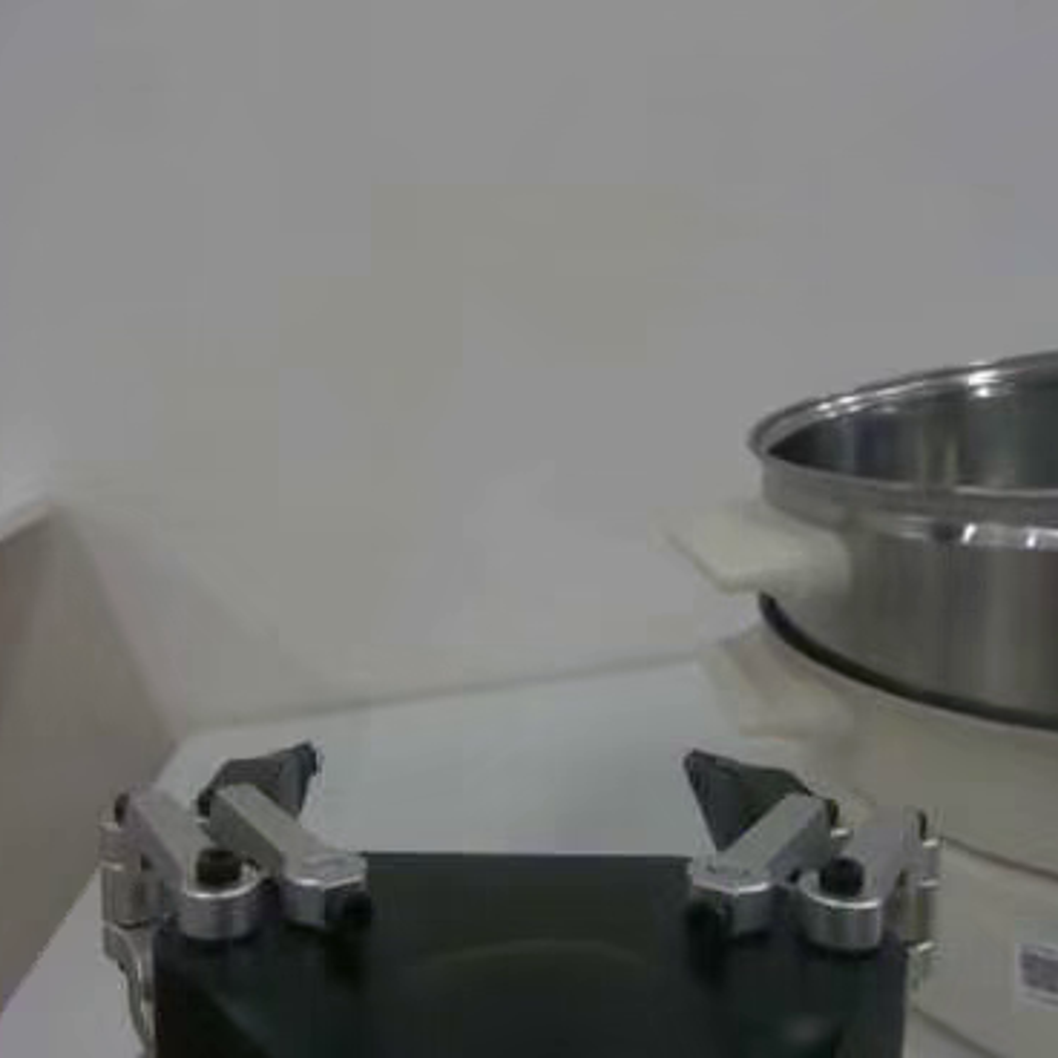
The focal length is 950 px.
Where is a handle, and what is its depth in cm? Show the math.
Pixel: (754, 550)
Opposite edges: (677, 549), (843, 549)
Apparent span = 843 - 677 = 166 px
Actual span ~ 6.3 cm
Depth = focal length * actual span / apparent span = 950 * 6.3 / 166 = 36.1 cm
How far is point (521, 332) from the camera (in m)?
0.68
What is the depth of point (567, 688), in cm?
70.6
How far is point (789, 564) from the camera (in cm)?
34.0
